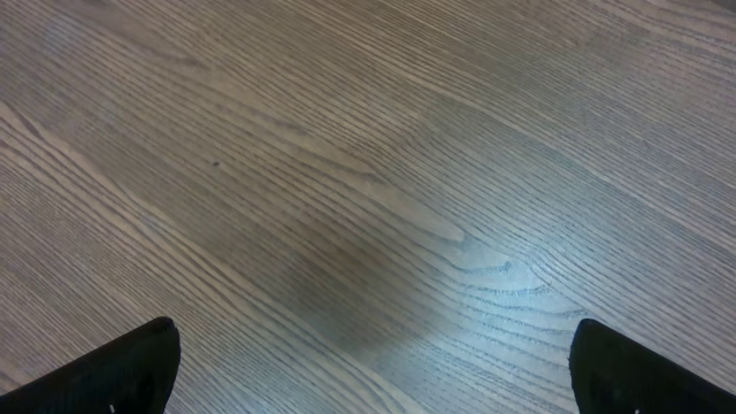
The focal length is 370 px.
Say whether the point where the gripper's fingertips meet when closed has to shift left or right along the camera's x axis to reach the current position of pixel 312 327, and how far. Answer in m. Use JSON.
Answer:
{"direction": "left", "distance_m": 0.042}

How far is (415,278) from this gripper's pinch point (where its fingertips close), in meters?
0.19

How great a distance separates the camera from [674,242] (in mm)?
266

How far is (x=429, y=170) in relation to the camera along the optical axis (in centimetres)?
28.6

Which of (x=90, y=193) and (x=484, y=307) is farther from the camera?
(x=90, y=193)

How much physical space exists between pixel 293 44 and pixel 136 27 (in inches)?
5.62

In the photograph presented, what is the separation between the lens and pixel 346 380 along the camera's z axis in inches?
10.73

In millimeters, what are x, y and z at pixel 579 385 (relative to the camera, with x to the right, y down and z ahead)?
(48, 41, 85)

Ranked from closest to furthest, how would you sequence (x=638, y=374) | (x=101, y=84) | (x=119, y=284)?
(x=638, y=374), (x=119, y=284), (x=101, y=84)

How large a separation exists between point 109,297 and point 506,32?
0.38 m

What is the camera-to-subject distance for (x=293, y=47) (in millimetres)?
307

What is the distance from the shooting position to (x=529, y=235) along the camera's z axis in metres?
0.27

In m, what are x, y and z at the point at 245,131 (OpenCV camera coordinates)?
(-0.100, -0.062, 0.301)

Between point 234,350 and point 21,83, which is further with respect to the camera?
point 21,83

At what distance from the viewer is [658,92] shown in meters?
0.28

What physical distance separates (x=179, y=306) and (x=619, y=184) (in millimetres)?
345

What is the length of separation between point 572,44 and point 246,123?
26.4cm

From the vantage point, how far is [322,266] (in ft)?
0.93

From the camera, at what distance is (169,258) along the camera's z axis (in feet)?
0.97

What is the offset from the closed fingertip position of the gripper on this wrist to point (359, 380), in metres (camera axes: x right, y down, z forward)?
(-0.007, 0.092, 0.177)

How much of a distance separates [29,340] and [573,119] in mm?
462

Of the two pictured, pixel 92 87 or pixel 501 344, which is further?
pixel 92 87

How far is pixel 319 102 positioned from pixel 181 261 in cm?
16.7

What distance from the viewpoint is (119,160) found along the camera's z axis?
308 mm

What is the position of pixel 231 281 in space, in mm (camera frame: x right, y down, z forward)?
(-107, 56, 288)

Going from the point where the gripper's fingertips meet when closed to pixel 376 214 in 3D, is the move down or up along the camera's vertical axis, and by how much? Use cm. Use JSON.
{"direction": "up", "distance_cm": 2.9}

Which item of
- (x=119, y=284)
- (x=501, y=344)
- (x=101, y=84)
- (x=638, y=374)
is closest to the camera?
(x=638, y=374)
